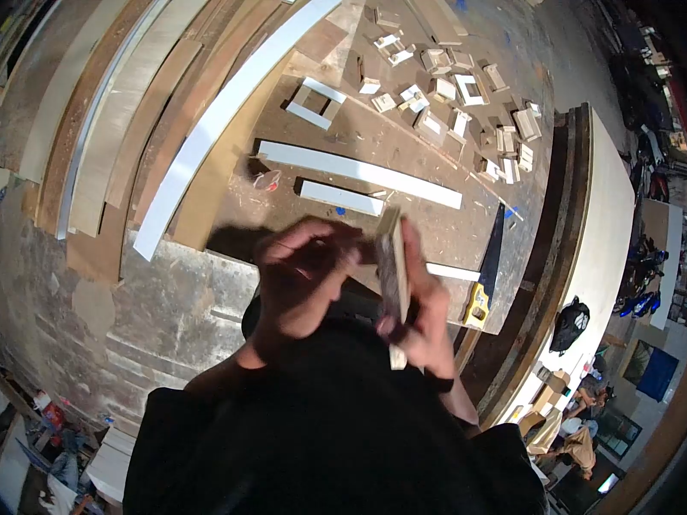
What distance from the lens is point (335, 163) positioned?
1.984 ft

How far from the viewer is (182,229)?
0.54 meters

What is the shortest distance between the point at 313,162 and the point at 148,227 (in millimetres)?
423

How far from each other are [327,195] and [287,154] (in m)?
0.14

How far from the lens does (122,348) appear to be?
1.08 m

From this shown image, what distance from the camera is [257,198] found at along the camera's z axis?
0.58 metres

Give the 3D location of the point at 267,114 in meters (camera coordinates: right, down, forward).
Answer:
(-0.177, -0.340, 0.545)

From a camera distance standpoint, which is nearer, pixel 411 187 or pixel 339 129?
pixel 339 129

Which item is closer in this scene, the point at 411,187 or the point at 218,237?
the point at 218,237

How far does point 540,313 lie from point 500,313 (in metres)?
0.53

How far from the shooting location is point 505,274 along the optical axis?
0.77 m

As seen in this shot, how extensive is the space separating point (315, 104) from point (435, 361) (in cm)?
59.7

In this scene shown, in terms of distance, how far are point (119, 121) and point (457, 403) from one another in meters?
0.88

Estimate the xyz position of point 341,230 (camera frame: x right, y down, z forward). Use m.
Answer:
(-0.002, -0.022, 0.221)

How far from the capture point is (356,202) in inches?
24.50

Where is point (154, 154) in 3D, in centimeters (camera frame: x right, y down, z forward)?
(-45.0, -25.1, 48.5)

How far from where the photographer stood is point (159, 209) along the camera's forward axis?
493 millimetres

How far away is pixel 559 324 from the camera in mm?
952

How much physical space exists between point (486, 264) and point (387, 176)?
1.357 ft

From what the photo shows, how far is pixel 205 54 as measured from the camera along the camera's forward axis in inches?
18.19
